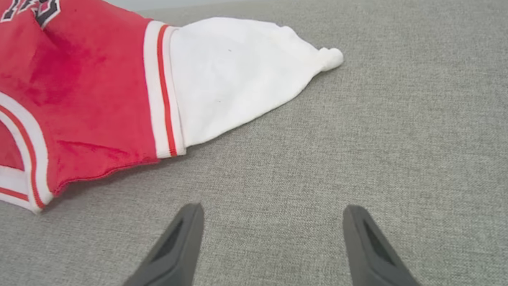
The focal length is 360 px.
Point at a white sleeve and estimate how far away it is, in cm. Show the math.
Position in the image: (245, 64)
Edge pixels: (175, 90), (312, 46)
Apparent span = √((312 - 175)² + (90 - 46)²) = 144 px
True span ≈ 10.0 cm
Depth = focal length · true span / apparent span = 360 · 10.0 / 144 = 25.0 cm
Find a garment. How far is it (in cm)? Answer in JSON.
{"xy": [69, 91], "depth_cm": 23.9}
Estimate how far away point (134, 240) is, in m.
0.191
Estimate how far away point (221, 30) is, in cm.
26.9
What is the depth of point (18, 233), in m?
0.210
